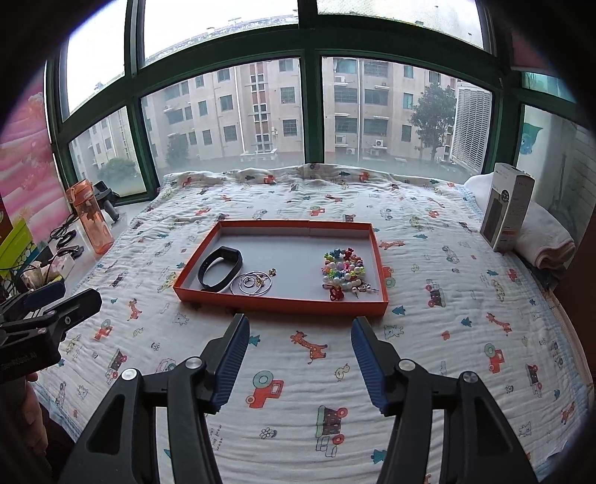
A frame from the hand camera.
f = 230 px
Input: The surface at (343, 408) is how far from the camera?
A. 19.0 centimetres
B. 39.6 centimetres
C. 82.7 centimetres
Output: A
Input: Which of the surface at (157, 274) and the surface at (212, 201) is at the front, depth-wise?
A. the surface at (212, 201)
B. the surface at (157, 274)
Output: B
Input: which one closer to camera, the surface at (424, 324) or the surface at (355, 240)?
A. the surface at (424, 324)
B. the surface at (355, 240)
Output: A
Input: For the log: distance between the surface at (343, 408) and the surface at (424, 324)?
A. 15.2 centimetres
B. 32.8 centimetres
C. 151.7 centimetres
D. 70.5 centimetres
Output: A
